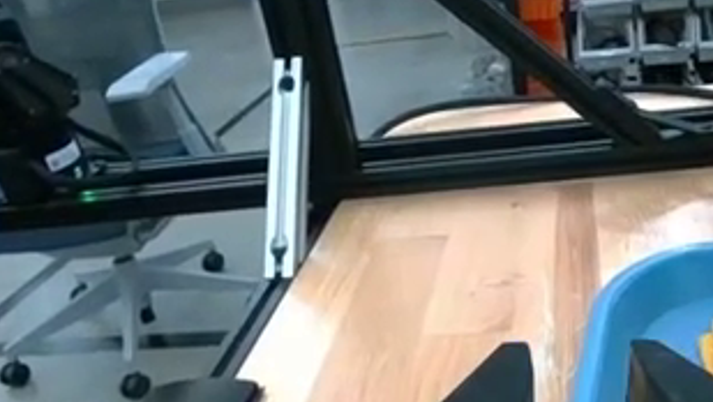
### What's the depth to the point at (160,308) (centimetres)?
223.8

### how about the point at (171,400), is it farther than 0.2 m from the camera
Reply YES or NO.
YES

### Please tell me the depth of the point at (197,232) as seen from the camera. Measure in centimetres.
253.5

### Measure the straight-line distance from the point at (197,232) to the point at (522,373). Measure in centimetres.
250.0

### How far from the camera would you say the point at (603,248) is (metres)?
0.417

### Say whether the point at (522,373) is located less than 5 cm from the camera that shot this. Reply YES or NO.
NO

